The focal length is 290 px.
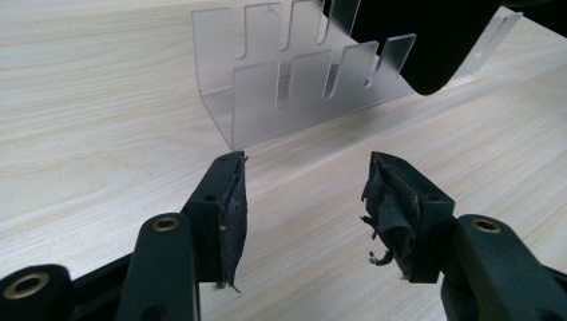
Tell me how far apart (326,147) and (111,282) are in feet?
0.57

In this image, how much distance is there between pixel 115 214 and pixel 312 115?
5.68 inches

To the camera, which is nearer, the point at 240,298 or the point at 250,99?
the point at 240,298

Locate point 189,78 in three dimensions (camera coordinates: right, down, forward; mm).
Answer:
(-81, -71, 248)

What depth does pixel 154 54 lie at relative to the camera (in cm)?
26.2

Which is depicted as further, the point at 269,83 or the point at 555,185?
the point at 555,185

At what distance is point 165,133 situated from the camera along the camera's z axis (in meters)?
0.21

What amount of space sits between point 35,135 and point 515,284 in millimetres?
248

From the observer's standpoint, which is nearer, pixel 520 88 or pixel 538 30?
pixel 520 88

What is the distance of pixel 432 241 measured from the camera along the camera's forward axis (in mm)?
75

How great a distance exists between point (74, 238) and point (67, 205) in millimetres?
22

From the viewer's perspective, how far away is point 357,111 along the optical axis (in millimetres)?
253

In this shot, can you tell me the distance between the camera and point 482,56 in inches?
12.00

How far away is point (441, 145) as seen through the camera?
0.24 m

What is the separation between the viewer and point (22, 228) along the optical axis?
5.96 inches

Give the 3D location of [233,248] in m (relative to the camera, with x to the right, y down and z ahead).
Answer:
(-0.015, 0.025, 0.084)

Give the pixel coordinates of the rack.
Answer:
[294, 86]

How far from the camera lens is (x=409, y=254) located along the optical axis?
7.7cm

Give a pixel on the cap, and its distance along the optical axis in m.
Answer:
(433, 58), 0.199 m
